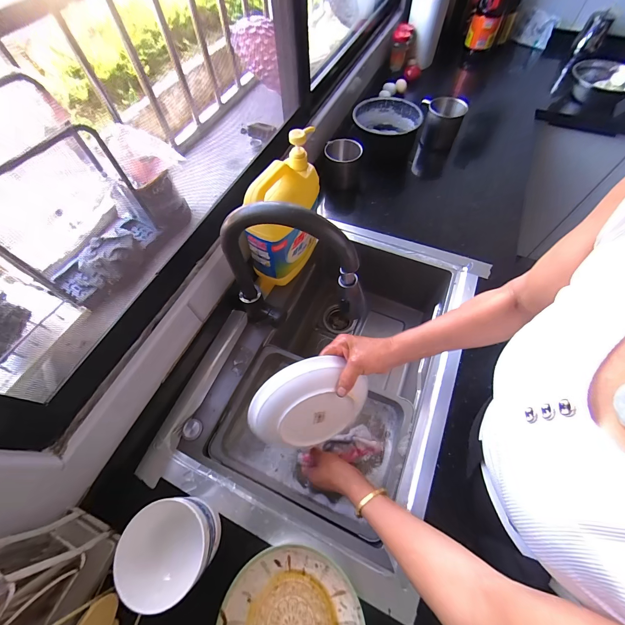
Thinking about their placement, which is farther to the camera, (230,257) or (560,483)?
(230,257)

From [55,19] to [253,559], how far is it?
34.96 inches

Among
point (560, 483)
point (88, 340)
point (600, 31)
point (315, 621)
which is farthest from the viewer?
point (600, 31)

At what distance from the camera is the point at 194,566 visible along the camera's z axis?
0.39m

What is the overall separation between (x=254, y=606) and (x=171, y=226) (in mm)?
679

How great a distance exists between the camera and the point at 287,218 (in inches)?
14.15

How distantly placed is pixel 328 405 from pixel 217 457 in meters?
0.26

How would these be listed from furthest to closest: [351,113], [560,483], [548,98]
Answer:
[548,98] → [351,113] → [560,483]

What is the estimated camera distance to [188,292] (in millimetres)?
529

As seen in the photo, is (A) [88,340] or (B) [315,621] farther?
(A) [88,340]

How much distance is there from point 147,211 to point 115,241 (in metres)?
0.08

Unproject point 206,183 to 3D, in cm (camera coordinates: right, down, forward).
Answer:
(-27.9, -34.1, 75.3)

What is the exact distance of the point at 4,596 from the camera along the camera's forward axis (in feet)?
0.94

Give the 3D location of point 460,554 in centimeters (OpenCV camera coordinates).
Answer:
(17.1, 27.9, 32.9)

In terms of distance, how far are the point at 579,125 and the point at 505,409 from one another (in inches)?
55.12

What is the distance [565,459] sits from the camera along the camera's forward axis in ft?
0.68

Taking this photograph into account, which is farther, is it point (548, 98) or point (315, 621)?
point (548, 98)

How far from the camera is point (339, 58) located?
0.85 meters

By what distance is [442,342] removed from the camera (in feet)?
1.39

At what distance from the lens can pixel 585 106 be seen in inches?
41.62

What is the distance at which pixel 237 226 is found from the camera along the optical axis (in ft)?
1.28

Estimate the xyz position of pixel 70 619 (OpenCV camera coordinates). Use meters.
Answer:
(-0.291, 0.369, 0.343)

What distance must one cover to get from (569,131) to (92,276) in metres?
1.61
